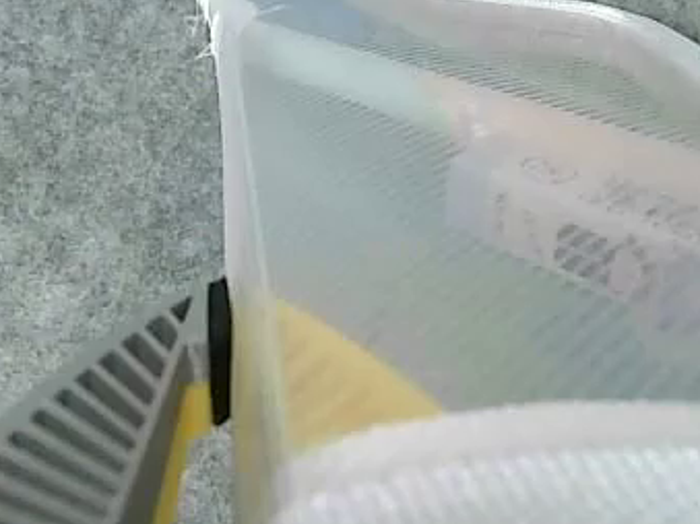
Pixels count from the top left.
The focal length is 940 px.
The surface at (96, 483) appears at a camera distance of 8.9 cm.
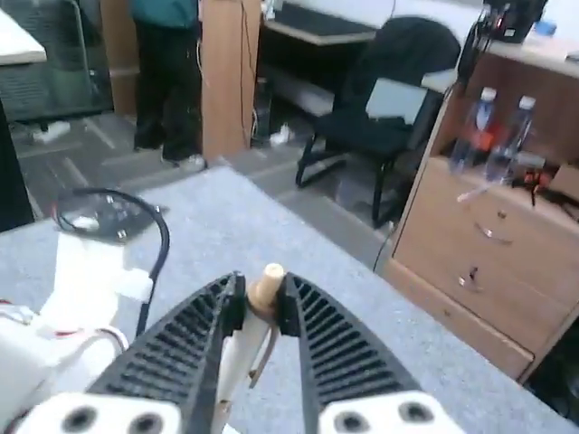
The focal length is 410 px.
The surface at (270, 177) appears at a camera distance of 191.4 cm.
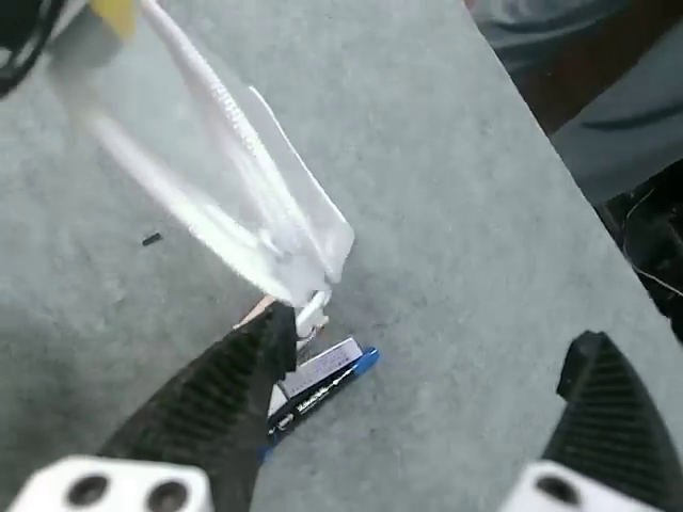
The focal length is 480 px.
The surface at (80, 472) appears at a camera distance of 7.1 cm.
